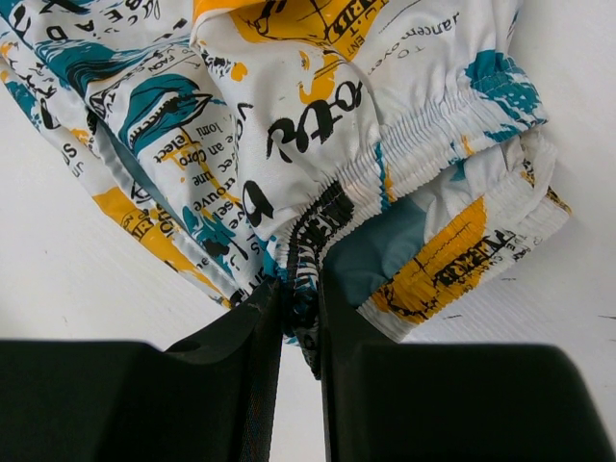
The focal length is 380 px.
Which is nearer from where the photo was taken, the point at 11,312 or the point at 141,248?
the point at 141,248

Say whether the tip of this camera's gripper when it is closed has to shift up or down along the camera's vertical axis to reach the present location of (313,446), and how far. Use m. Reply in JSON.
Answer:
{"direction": "down", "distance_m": 0.132}

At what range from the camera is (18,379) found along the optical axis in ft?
0.105

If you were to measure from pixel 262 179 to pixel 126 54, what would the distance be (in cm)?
11.1

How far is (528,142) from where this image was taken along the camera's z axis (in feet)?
0.498

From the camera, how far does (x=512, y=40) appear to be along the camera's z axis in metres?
0.179

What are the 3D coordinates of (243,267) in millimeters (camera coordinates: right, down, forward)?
(-29, 16, 151)

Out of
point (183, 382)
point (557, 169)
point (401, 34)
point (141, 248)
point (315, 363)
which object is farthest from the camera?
point (141, 248)

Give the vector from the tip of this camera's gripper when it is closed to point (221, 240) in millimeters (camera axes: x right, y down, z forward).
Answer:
(-33, -14, 6)

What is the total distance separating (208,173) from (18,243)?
0.236 metres

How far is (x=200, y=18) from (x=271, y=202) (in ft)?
0.267

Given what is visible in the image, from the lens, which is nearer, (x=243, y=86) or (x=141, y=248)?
(x=243, y=86)

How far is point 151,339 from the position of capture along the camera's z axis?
0.279m

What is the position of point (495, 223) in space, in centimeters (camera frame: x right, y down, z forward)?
(7.0, -0.2, 14.6)

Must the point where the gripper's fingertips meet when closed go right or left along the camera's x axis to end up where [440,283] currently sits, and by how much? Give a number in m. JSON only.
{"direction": "right", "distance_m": 0.055}

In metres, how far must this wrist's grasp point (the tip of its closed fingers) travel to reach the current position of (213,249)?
0.038

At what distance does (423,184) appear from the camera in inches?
6.27

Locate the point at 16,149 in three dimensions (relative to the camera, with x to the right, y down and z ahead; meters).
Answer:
(-0.221, -0.058, 0.275)

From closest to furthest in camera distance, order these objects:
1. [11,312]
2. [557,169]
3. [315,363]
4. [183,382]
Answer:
1. [183,382]
2. [315,363]
3. [557,169]
4. [11,312]

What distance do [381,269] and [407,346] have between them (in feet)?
0.405

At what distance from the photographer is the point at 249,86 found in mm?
140

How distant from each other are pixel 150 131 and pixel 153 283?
0.141 meters

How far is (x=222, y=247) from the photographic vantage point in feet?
0.506

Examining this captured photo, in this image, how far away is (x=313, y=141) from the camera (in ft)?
0.463

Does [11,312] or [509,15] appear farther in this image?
[11,312]

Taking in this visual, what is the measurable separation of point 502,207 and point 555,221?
0.068 feet

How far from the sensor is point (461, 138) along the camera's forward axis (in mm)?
145
